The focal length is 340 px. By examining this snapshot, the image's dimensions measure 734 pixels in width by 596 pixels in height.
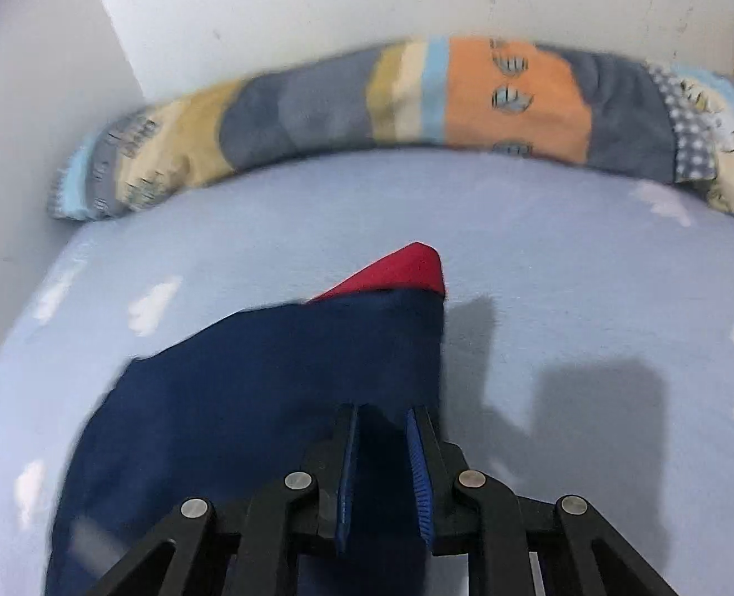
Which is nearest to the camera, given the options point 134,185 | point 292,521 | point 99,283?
point 292,521

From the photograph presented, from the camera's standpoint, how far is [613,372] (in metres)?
0.156

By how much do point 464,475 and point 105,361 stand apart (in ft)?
1.114

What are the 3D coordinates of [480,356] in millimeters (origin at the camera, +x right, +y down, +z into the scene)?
(65, 33, 185)

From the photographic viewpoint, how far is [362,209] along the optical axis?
0.311m

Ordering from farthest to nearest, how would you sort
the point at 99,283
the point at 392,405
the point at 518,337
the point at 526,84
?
the point at 99,283 > the point at 526,84 > the point at 518,337 > the point at 392,405

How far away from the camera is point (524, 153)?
339 mm

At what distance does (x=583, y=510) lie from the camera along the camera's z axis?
5.6 cm

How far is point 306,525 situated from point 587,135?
1.405 feet

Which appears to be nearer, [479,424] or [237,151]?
[479,424]

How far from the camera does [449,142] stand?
0.369 metres

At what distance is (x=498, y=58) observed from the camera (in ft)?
0.993

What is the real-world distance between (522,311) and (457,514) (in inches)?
6.30

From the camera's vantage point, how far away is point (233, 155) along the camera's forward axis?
0.434 metres

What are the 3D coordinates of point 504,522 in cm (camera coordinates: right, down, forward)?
(2.9, 4.7, 5.6)

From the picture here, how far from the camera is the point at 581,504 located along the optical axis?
2.28 inches

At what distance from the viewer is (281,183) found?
0.389 m

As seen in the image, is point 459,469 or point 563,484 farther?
point 563,484

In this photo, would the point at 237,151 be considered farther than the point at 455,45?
Yes

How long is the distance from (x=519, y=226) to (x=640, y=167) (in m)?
0.231

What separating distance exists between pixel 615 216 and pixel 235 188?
0.442 meters

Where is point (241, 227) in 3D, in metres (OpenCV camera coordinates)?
(-0.134, -0.077, 0.343)

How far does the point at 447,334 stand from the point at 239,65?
3.199 feet
